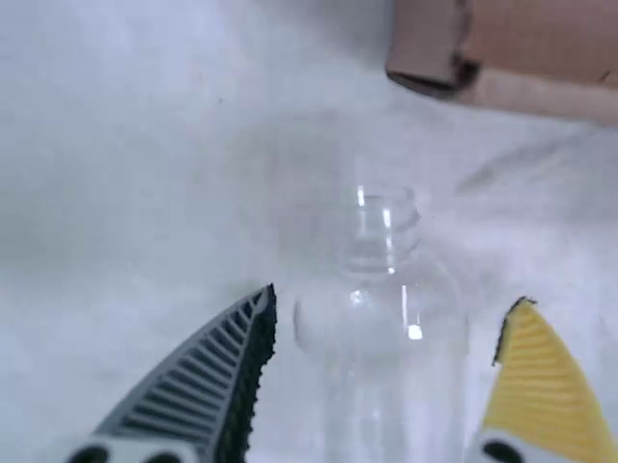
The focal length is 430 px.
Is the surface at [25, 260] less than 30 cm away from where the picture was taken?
Yes.

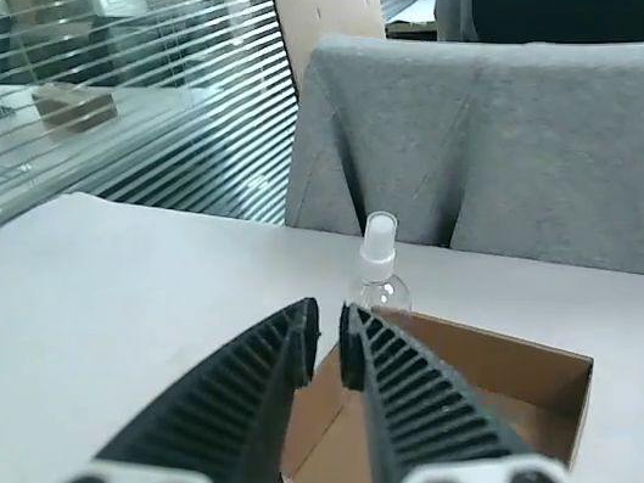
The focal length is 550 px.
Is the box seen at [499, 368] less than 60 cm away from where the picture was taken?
Yes.

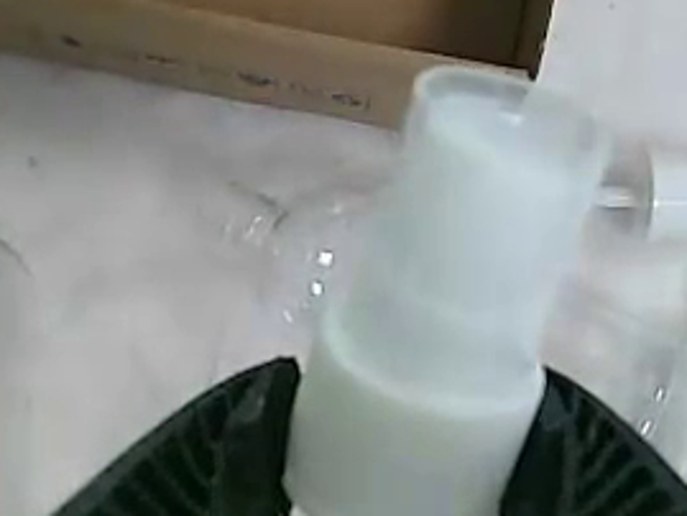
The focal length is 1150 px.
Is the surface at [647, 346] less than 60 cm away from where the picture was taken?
Yes.

